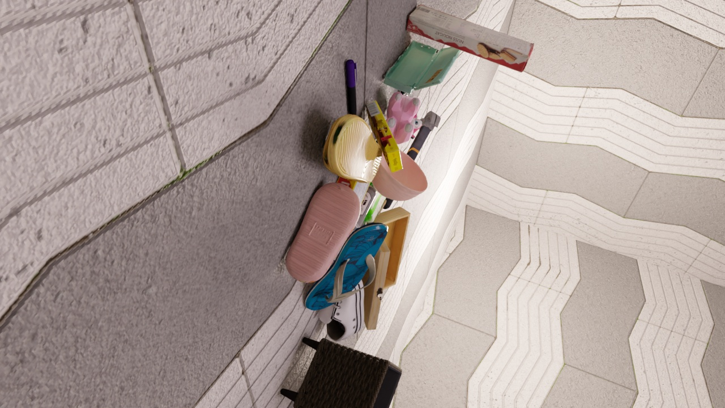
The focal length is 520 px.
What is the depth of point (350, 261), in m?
1.006
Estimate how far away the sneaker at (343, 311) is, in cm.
120.5
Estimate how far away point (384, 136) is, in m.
1.026
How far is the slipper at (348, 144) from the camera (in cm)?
92.7
